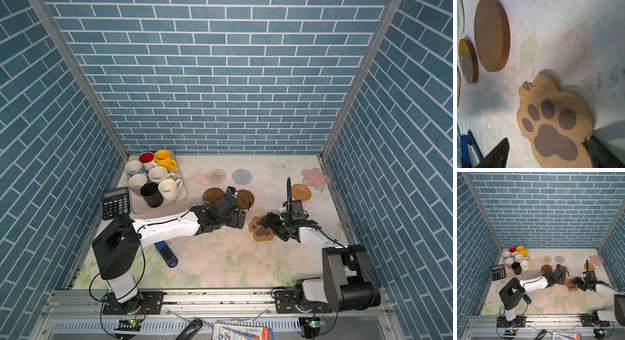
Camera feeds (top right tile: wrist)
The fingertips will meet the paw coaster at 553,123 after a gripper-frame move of 8 millimeters right, 2 millimeters up and 21 millimeters forward.
